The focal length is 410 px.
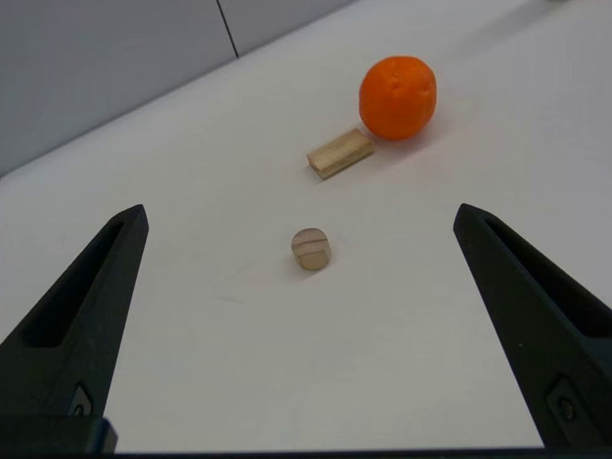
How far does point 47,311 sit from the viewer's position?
0.077m

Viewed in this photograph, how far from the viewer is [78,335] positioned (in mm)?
72

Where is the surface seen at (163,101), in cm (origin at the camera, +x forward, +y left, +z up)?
(56.7, 20.2, 18.0)

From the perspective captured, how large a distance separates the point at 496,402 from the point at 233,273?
0.228 m

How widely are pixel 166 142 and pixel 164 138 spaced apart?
0.010 meters

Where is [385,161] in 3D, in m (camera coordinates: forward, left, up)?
(0.417, -0.078, 0.067)

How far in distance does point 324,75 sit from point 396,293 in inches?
12.34

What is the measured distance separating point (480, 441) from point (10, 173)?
2.088ft

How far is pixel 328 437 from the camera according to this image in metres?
0.281

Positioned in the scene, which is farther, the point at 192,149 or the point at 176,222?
the point at 192,149

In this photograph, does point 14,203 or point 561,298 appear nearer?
point 561,298

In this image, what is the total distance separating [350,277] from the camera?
1.145ft

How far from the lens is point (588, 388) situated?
73mm

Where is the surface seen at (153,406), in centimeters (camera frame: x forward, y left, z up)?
(31.6, 12.2, -14.1)

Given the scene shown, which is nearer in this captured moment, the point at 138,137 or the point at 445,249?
the point at 445,249

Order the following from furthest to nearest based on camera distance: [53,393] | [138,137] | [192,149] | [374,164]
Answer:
[138,137], [192,149], [374,164], [53,393]

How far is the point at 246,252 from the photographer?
386 millimetres

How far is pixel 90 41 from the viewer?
0.496 meters

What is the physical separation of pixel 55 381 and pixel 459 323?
29.3cm

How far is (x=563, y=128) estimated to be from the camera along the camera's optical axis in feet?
1.299

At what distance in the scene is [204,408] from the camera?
0.308 m

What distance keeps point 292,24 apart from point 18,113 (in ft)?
1.291

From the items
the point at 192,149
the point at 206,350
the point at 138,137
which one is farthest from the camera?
the point at 138,137
